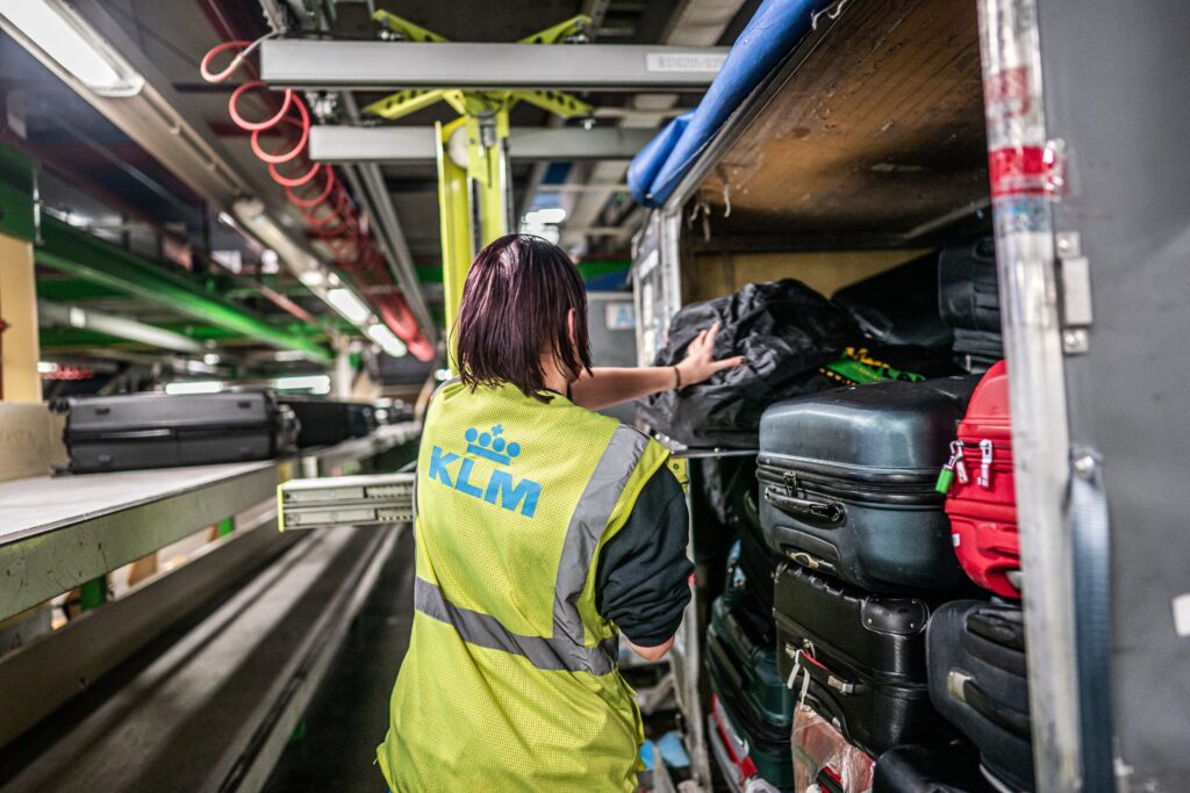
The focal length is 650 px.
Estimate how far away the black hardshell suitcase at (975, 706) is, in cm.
108.0
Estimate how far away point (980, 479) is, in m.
1.09
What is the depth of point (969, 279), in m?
1.65
